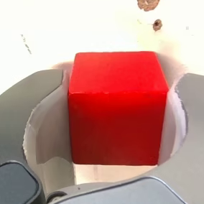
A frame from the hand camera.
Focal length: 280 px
Prompt: Guess how far the red cube at (116,105) is from the lens.
(1) 27.6 centimeters (2) 17.1 centimeters (3) 10.6 centimeters
Response: 3

Prompt: I need the actual distance from the red cube at (116,105) to the surface at (197,138), not the on-screen one.
(1) 15.9 centimeters (2) 7.7 centimeters (3) 1.8 centimeters (4) 3.7 centimeters
Response: 4

Prompt: which one closer to camera, the surface at (95,37) or the surface at (197,138)?
(1) the surface at (95,37) (2) the surface at (197,138)
Response: 2

Prompt: For this image, determine the depth of the surface at (170,48).
(1) 9.1 centimeters (2) 18.6 centimeters (3) 13.0 centimeters (4) 6.4 centimeters
Response: 3

Prompt: Checking: how far is the surface at (90,51) from my camera right now?
(1) 7.5 centimeters (2) 13.2 centimeters (3) 23.3 centimeters (4) 41.0 centimeters
Response: 2

Prompt: Depth reading at the surface at (68,10)?
(1) 12.3 centimeters (2) 75.7 centimeters (3) 22.6 centimeters (4) 41.3 centimeters
Response: 1

